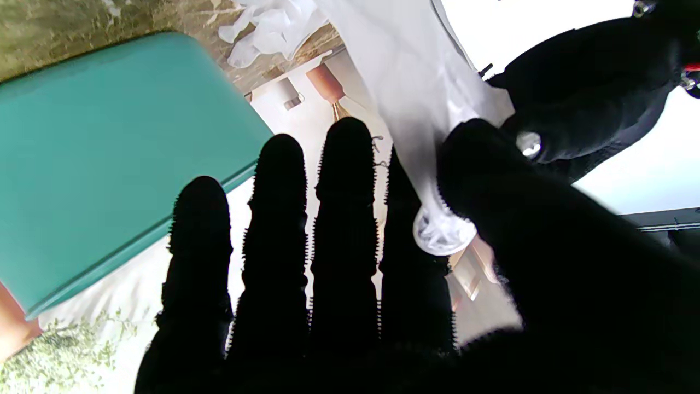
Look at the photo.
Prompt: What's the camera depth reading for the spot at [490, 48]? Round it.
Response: Around 102cm

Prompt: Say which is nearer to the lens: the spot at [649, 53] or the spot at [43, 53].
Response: The spot at [649, 53]

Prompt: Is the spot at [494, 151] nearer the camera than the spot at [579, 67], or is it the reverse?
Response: The spot at [494, 151]

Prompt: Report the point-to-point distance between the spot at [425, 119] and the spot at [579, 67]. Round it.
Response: Around 13cm

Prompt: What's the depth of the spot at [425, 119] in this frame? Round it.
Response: Around 9cm

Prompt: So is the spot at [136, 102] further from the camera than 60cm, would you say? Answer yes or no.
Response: No

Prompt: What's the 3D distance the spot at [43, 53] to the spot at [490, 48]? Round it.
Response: Around 117cm

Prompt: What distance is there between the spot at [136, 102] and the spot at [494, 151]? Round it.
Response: Around 27cm

